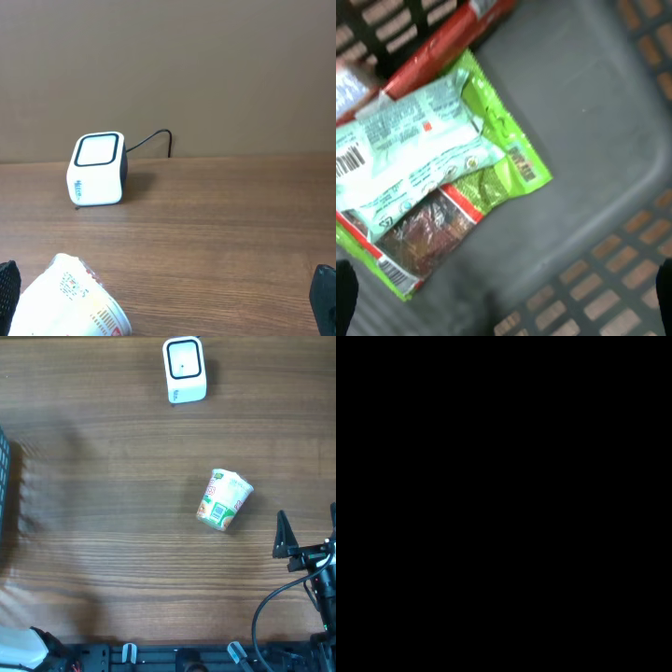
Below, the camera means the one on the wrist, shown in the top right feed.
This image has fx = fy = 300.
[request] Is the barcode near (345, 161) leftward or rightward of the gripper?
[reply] It's left for the barcode near (345, 161).
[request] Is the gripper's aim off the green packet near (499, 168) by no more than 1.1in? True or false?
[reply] false
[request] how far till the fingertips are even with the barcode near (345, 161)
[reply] Looks like 9.8cm.
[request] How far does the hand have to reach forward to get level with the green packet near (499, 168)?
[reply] Around 16.0cm to go.
